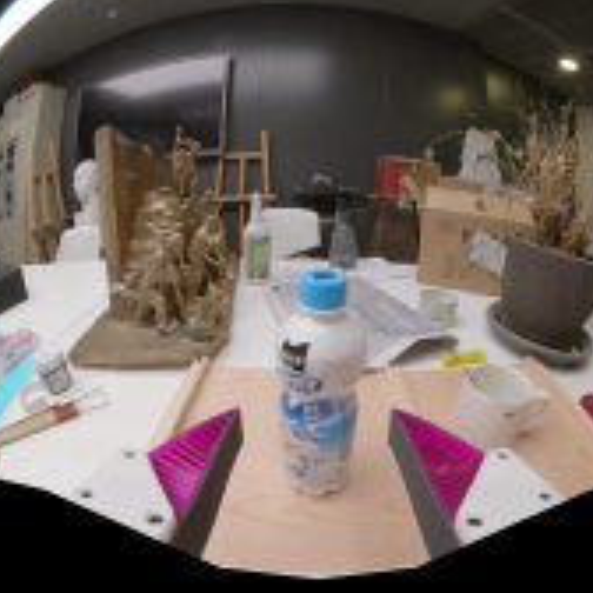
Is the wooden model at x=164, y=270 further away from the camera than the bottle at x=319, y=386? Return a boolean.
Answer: true
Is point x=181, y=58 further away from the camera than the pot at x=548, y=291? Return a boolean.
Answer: true
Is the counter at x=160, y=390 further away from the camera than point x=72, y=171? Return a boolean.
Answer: false
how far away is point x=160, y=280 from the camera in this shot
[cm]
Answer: 46.4cm
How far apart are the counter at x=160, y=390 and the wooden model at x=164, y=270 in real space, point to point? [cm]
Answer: 18.4cm
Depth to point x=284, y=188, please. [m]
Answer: 2.343m
